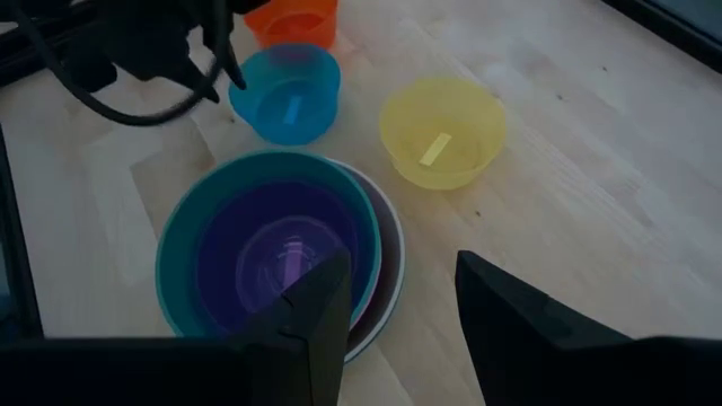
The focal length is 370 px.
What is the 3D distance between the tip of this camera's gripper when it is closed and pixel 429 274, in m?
0.228

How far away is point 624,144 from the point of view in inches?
14.64

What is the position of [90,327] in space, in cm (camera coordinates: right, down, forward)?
(-24.8, 11.2, 33.1)

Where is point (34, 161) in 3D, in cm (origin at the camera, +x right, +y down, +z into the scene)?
(-38.5, -5.0, 42.5)

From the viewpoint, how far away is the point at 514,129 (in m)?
0.390

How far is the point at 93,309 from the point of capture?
1.111ft

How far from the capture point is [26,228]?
0.385 meters

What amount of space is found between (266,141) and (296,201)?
0.141 m

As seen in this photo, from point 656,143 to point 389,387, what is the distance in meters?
0.355

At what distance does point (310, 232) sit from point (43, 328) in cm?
26.9

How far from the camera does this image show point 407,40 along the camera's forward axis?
463 mm

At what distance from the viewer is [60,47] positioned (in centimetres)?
49.3

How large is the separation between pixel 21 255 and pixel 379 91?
16.30 inches

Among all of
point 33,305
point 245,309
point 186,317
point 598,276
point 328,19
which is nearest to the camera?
point 186,317

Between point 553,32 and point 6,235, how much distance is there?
0.662 metres

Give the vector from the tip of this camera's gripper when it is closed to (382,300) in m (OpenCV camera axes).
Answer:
(0.003, 0.046, 0.137)

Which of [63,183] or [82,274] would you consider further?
[63,183]

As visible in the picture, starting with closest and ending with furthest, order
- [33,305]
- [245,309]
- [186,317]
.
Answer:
1. [186,317]
2. [245,309]
3. [33,305]

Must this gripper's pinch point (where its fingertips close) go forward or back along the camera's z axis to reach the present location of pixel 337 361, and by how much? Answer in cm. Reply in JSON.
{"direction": "back", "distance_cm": 2.4}

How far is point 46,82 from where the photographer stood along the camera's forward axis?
1.588 feet

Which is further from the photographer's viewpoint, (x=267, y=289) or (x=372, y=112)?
(x=372, y=112)

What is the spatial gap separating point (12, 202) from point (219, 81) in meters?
0.262

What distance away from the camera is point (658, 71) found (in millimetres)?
411

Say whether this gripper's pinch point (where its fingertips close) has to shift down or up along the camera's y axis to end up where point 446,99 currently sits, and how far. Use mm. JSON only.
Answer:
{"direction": "up", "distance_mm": 128}

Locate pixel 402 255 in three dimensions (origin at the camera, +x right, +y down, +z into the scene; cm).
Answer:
(2.7, 3.6, 26.1)

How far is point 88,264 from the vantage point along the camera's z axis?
360mm

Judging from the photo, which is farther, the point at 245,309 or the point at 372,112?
the point at 372,112
